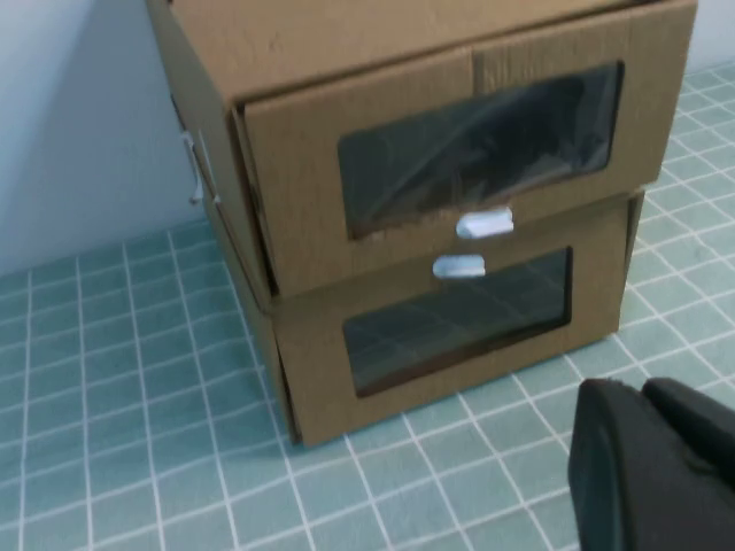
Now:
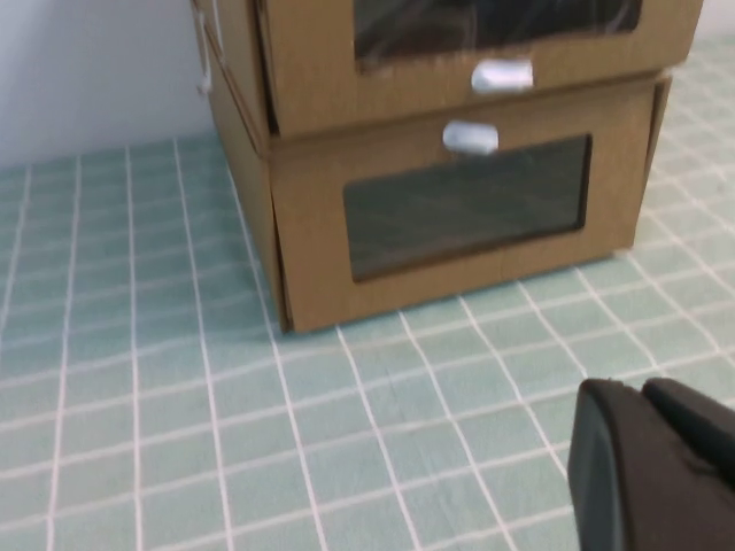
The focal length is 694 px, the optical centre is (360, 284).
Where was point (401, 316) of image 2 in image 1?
[404, 418]
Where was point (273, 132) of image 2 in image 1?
[275, 294]
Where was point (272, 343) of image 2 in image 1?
[284, 457]
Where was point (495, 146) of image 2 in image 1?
[482, 272]
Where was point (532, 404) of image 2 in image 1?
[534, 508]
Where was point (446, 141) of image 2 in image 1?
[436, 273]
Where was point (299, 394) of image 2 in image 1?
[314, 512]
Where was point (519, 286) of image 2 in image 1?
[514, 378]
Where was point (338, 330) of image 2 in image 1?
[346, 438]
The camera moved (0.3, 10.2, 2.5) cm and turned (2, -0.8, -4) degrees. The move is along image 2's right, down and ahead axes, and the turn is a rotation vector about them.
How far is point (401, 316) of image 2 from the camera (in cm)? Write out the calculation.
In image 1: (404, 418)
Lens distortion: small
Corrected for the turn = (404, 418) rotated by (-2, 0.8, 4) degrees = (404, 447)
Parallax in y = 447 - 316 = 131 px
Pixels from centre = 447 - 284 = 163 px
Depth = (focal length · move down - pixels from centre · move ahead) / parallax = (694 · 10.2 - 163 · 2.5) / 131 = (7078.8 - 407.5) / 131 = 6671.3 / 131 = 50.9 cm
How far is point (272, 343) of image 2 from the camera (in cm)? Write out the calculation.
In image 1: (284, 457)
Lens distortion: small
Corrected for the turn = (284, 457) rotated by (-2, 0.8, 4) degrees = (280, 477)
Parallax in y = 477 - 343 = 134 px
Pixels from centre = 477 - 284 = 193 px
Depth = (focal length · move down - pixels from centre · move ahead) / parallax = (694 · 10.2 - 193 · 2.5) / 134 = (7078.8 - 482.5) / 134 = 6596.3 / 134 = 49.2 cm
